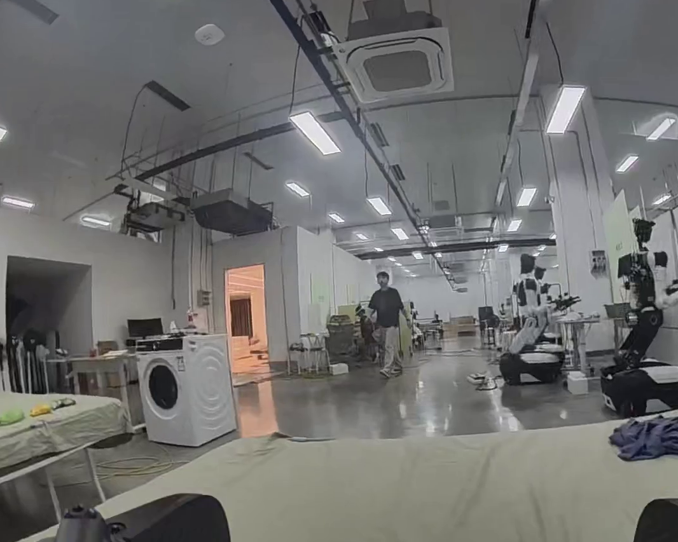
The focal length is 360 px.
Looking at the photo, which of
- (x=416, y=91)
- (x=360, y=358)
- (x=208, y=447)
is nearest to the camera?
(x=208, y=447)

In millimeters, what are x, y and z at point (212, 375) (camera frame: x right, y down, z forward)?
(-1053, 794, 2765)

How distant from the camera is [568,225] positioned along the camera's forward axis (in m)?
5.426

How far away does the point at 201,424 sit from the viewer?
8.240ft

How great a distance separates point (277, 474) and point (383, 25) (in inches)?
139.53

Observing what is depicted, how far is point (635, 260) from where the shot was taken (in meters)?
2.055

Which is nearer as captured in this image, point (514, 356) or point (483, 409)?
point (483, 409)

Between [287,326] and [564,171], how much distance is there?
20.257ft

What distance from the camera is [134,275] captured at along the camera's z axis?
6791mm

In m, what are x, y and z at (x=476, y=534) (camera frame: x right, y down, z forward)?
(0.191, 0.408, 0.425)

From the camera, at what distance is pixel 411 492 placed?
24.45 inches

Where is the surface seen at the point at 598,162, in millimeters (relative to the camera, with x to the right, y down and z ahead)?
(4548, -2204, 5265)

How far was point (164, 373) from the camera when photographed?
2592 millimetres

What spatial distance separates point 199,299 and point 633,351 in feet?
25.296

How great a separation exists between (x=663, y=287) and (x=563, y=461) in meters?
2.170

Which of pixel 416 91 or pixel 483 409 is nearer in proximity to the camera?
pixel 483 409

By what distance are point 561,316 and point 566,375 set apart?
76.9 centimetres

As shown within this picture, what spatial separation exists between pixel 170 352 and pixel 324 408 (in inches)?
74.48

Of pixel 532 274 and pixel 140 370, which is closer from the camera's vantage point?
pixel 140 370

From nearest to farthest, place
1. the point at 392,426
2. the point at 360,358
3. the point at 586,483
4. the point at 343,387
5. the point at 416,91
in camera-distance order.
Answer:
the point at 586,483 → the point at 392,426 → the point at 416,91 → the point at 343,387 → the point at 360,358

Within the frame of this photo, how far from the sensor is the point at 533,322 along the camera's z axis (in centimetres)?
370.9

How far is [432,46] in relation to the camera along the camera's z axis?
113.58 inches

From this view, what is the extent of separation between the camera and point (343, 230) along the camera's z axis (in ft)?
27.121
